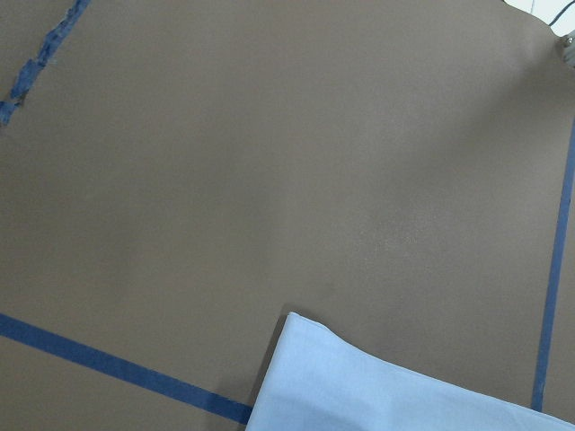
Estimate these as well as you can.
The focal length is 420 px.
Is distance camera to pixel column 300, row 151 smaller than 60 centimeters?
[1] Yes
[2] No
1
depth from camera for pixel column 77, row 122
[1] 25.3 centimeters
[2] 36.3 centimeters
1
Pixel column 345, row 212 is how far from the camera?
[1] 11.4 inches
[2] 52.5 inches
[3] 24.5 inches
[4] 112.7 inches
1
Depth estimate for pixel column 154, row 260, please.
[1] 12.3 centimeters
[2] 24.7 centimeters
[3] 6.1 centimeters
2
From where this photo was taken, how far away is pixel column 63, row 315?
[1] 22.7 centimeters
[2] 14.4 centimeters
1
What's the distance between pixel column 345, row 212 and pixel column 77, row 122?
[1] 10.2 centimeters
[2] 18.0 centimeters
2
